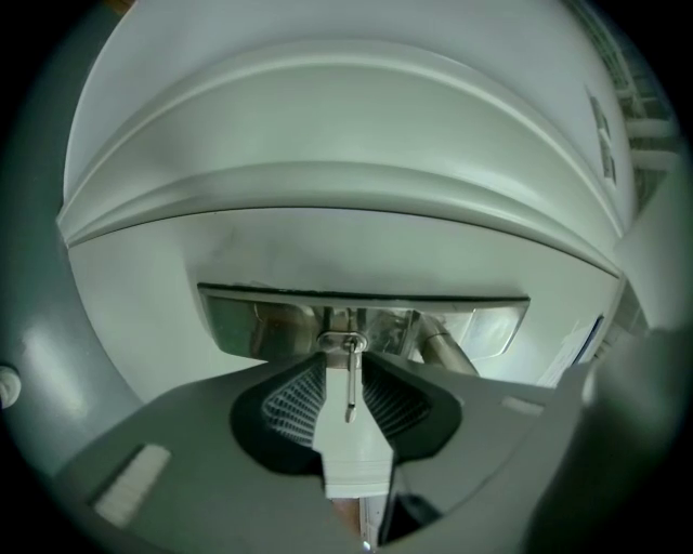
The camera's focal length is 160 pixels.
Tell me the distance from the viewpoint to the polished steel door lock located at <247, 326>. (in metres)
0.117 m
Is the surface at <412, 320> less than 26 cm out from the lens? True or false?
true
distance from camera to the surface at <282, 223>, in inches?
4.0 in
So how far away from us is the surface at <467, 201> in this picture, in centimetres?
8.4 cm
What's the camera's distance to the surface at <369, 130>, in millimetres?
68 mm
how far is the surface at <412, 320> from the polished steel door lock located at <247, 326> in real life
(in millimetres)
128 mm
